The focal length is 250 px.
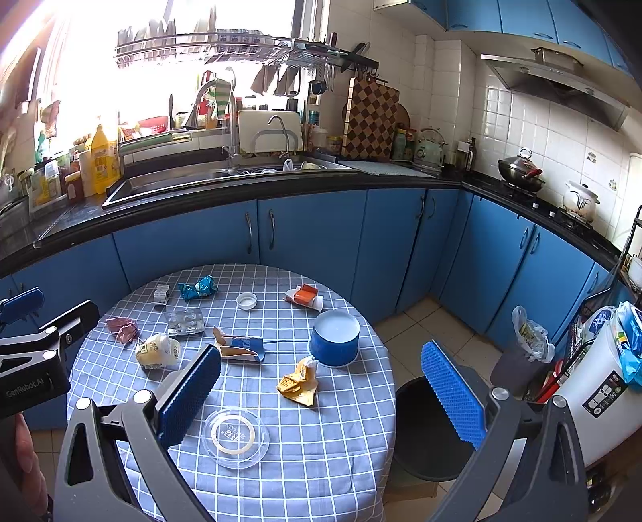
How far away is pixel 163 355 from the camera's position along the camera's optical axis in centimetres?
30.1

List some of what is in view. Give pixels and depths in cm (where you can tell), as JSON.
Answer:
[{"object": "yellow wrapper", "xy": [299, 381], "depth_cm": 31.7}, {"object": "black bin", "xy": [429, 433], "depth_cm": 47.7}, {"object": "white appliance", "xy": [593, 401]}, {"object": "blue tub", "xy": [334, 339], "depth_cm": 34.0}, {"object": "grey bagged bin", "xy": [521, 353], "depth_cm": 76.7}, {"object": "orange packet", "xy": [303, 295], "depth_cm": 44.9}]

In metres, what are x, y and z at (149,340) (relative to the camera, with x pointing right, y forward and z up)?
(-0.258, 0.295, -0.101)

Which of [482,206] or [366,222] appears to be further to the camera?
[482,206]

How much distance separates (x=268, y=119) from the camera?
2.824 ft

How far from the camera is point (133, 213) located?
411 mm

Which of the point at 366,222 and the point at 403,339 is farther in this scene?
the point at 403,339

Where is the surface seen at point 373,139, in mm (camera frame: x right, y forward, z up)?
(265, 1098, 676)

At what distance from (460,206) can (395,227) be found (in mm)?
513

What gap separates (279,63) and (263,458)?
3.987 ft

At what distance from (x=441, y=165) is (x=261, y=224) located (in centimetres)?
119.5

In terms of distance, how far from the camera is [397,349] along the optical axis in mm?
1132

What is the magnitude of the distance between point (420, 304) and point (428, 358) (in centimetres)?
144.4

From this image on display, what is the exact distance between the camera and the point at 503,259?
97.8 centimetres

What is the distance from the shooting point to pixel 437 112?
1.258 metres

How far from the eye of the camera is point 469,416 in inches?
2.52

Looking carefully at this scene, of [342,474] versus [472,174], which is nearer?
[342,474]

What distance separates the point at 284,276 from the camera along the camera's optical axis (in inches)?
21.57
